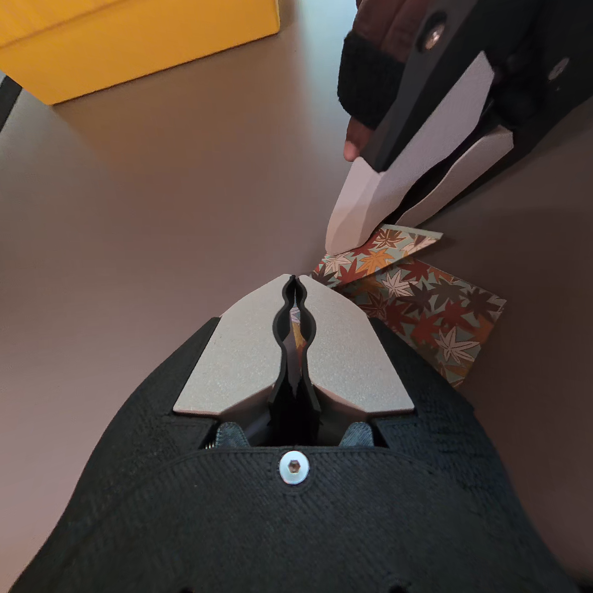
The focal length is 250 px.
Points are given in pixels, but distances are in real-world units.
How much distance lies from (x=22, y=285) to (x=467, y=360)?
31.9 centimetres

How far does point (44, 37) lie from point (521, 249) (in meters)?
0.402

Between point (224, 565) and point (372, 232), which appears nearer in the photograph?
point (224, 565)

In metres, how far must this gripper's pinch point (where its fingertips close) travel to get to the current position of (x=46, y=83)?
0.341

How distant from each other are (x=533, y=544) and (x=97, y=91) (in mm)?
426

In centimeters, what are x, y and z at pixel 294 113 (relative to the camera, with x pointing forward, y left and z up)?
(19.6, 0.2, 14.4)

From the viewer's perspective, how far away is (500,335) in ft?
0.402

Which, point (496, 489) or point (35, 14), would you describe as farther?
point (35, 14)

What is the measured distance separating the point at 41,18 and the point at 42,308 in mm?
238

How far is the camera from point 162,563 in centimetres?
3.8

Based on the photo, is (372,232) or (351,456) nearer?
(351,456)

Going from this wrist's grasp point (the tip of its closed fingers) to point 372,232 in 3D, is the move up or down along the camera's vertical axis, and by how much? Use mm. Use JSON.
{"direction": "up", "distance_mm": 24}

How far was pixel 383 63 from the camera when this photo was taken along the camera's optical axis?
94 mm

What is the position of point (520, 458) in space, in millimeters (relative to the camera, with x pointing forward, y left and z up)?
(107, -97, -70)

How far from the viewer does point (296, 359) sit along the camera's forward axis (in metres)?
0.140

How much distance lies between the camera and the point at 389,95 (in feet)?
0.309

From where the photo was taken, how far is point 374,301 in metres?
0.140

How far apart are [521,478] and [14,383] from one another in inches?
11.89

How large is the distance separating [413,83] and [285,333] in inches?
3.70

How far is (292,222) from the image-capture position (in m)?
0.168

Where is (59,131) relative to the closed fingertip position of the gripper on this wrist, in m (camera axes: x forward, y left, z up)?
(0.114, 0.245, 0.161)

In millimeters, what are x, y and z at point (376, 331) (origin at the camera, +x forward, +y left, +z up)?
(88, -29, -13)

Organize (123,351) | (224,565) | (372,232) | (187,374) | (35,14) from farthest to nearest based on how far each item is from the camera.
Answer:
(35,14) > (123,351) > (372,232) > (187,374) > (224,565)

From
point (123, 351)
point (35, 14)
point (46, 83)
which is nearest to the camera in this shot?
point (123, 351)

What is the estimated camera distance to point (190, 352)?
8.1cm

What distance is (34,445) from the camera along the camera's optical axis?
6.20 inches

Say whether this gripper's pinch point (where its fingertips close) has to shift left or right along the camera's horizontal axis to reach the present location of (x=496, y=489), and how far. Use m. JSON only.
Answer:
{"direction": "right", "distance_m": 0.040}
